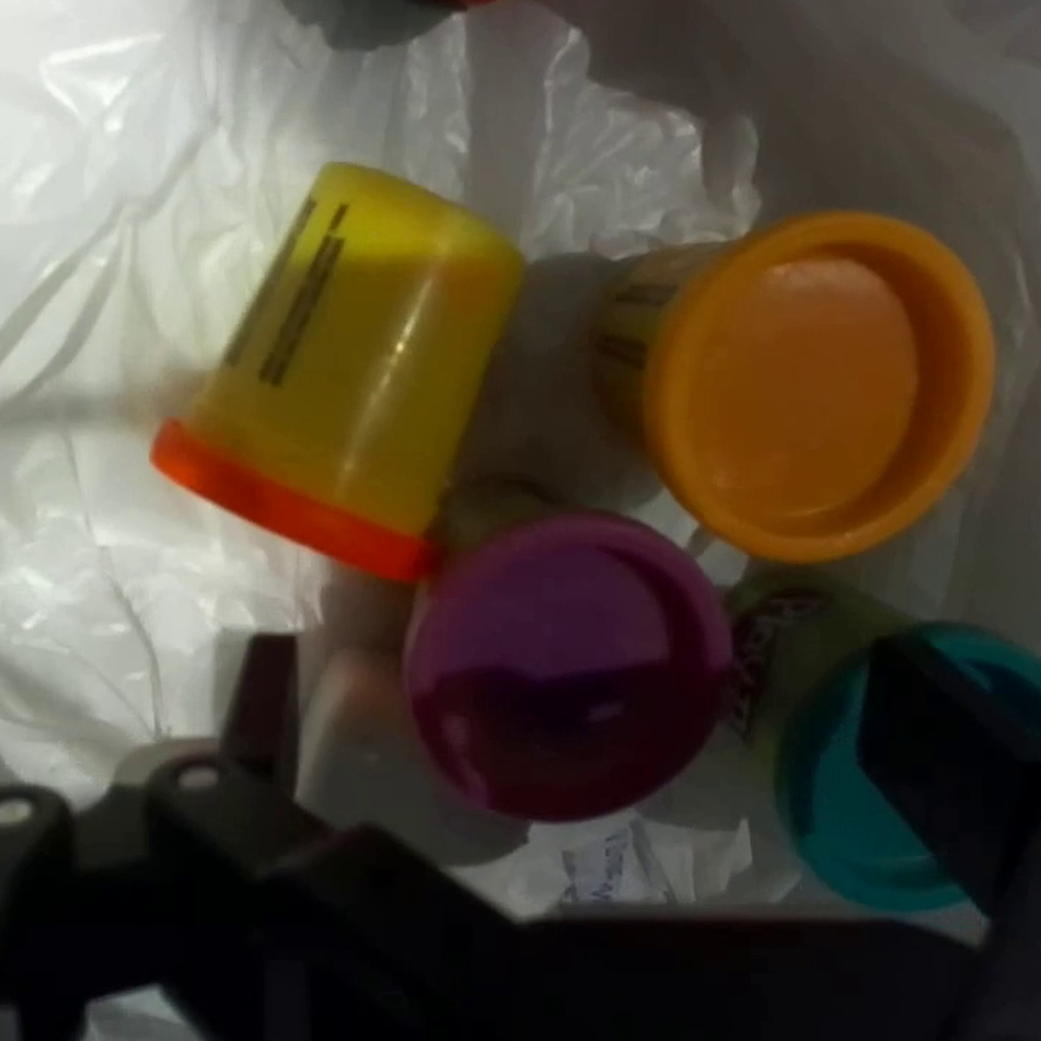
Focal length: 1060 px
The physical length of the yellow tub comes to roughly 6 cm.
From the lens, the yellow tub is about 16 cm away.
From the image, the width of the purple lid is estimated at 5 cm.
